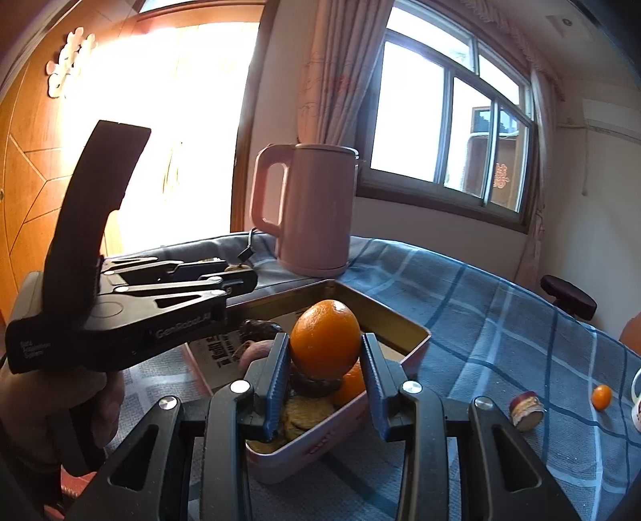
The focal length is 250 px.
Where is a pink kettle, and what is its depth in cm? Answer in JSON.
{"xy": [310, 232], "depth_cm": 41.2}
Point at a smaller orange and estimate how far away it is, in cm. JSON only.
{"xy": [352, 386], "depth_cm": 17.1}
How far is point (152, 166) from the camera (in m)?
0.90
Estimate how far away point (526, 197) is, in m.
1.54
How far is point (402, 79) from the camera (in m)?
1.01
